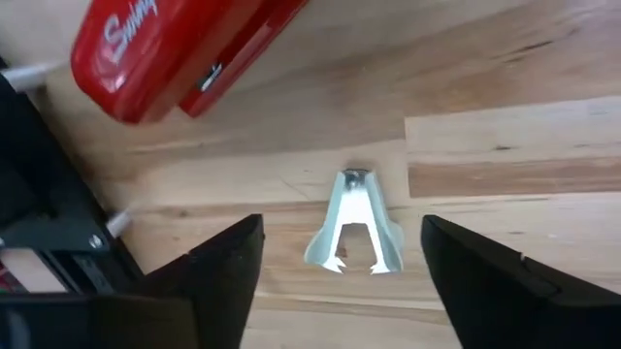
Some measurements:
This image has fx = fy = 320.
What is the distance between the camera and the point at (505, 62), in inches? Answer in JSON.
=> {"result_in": 4.8}
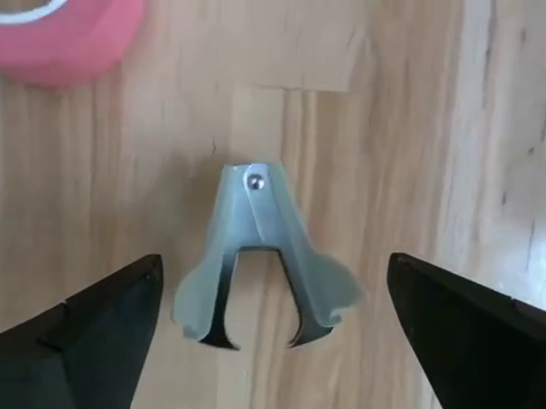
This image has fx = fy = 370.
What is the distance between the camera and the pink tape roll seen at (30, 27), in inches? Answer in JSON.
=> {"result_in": 3.4}
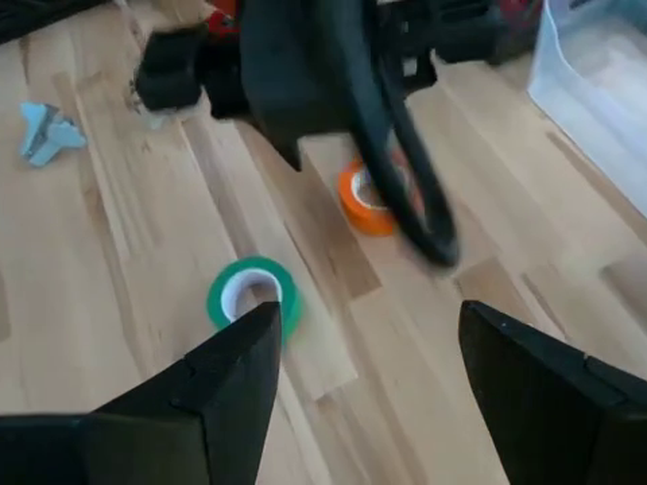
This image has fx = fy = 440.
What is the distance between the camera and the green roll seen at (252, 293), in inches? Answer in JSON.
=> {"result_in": 13.0}
